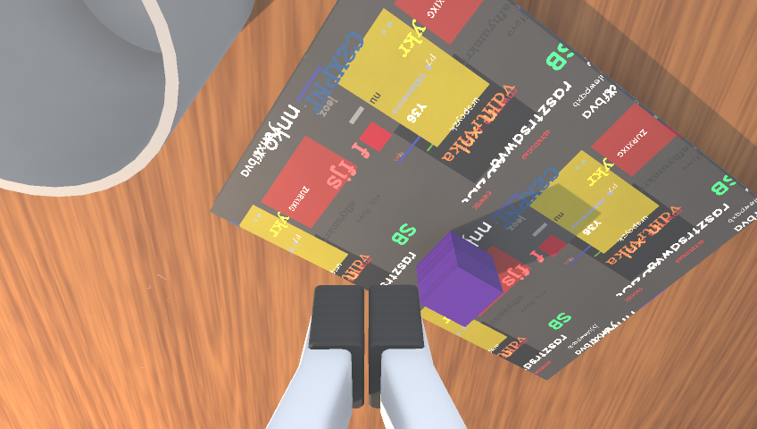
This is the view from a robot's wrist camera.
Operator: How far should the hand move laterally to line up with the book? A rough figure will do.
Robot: Right 6 cm
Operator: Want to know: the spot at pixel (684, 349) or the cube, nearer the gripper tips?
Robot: The cube
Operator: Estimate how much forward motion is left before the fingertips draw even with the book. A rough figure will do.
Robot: 14 cm
